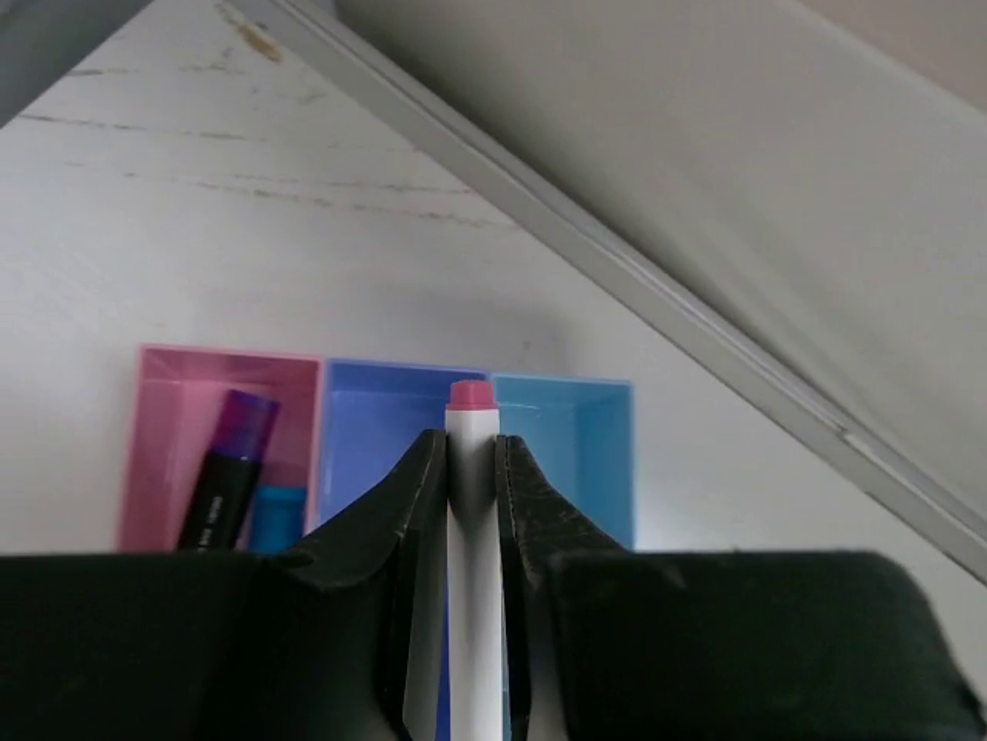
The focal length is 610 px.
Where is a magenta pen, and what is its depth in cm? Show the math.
Pixel: (235, 456)
Endpoints: (201, 466), (255, 484)
Apparent size = sqrt((255 - 201)^2 + (484 - 466)^2) = 57 px
Real size: about 2.7 cm
Depth = focal length * real size / apparent size = 610 * 2.7 / 57 = 28.9 cm
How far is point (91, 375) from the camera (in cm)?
30.3
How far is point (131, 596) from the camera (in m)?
0.03
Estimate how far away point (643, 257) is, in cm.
42.8
